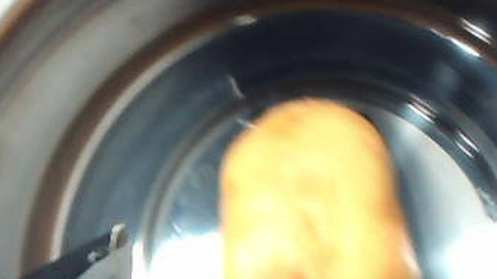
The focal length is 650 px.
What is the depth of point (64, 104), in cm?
20.3
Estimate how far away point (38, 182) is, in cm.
19.5
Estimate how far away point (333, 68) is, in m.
0.255
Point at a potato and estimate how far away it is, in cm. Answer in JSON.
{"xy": [321, 273], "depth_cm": 17.5}
